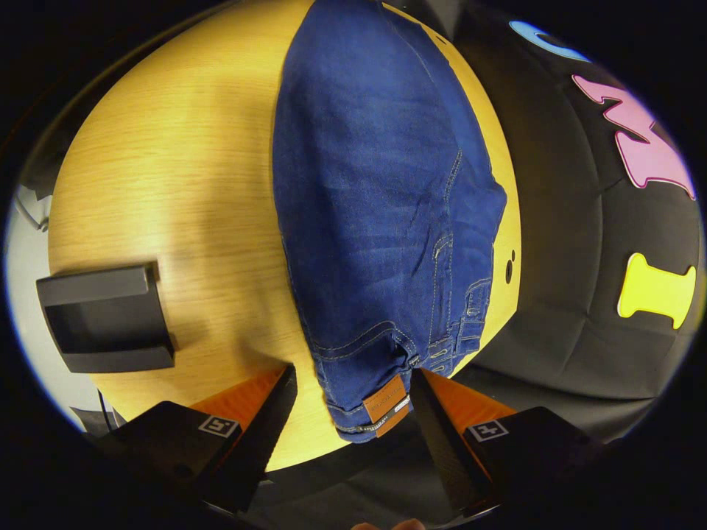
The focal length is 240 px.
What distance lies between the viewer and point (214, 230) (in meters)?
0.101

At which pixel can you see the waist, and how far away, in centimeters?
(388, 353), 15.4 centimeters

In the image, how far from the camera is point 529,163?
0.391 m

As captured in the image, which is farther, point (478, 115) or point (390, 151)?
point (478, 115)

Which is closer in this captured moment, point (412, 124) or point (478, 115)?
point (412, 124)

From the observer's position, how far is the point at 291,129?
11.2 cm

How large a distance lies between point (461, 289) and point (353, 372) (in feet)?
0.537

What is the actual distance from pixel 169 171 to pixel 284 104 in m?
0.079

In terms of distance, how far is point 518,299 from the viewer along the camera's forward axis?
1.609 ft

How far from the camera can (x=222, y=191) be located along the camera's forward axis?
0.333 feet

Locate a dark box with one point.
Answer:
(104, 316)

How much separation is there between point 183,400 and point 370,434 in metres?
0.138

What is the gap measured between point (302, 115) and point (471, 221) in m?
0.221

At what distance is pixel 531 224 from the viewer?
43.4 centimetres

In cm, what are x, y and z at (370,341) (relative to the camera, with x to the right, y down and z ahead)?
(1.1, 5.6, 14.6)

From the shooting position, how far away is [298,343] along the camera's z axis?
0.133 m

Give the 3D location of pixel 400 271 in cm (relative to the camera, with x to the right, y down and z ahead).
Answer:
(3.3, 0.5, 16.4)

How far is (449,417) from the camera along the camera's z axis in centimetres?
7.7

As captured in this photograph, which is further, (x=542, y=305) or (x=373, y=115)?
(x=542, y=305)
